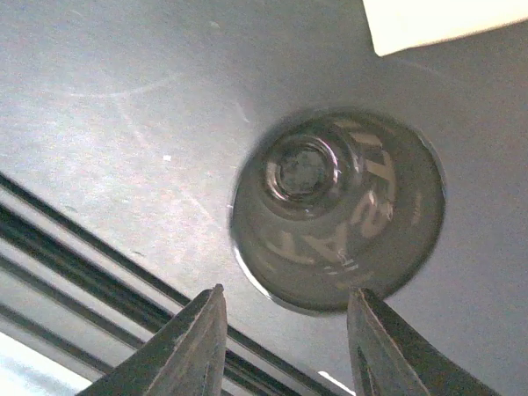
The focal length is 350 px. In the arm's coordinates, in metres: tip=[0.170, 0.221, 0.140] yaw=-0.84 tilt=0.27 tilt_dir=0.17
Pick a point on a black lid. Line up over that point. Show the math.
Black lid: at (338, 212)
Where the gripper would land: (256, 193)
Offset right in the picture ≈ 0.054 m
Offset up in the picture ≈ -0.015 m
Picture right, in the arm's axes = (cos(yaw), sin(yaw)) = (cos(-0.84), sin(-0.84)) = (0.667, -0.745)
Picture up, in the arm's axes = (-sin(yaw), cos(yaw)) = (0.745, 0.667)
Move = offset right × picture right + offset up × picture up = 0.054 × (0.667, -0.745) + (-0.015) × (0.745, 0.667) = (0.025, -0.050) m
Goal = tip + move = (0.170, 0.221) + (0.025, -0.050) = (0.195, 0.171) m
Length of the move = √(0.025² + (-0.050)²) = 0.056 m
Lined up before the move (within 0.02 m)? 0.056 ≥ 0.02, so no
